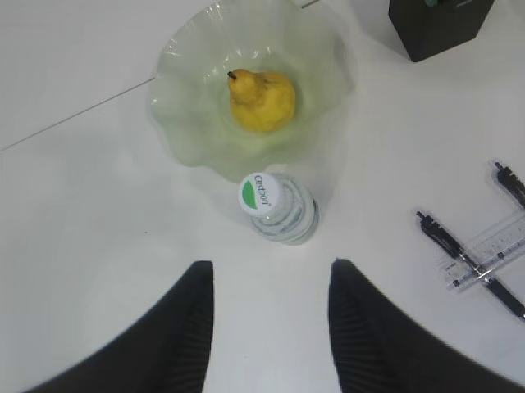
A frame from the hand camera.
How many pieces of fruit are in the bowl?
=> Just one.
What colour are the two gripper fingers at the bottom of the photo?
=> The gripper fingers are black.
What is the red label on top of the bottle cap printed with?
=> The label is green, not red.
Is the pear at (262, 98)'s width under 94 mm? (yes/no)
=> yes
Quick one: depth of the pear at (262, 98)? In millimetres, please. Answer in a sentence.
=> The pear at (262, 98) sits about 417 mm away.
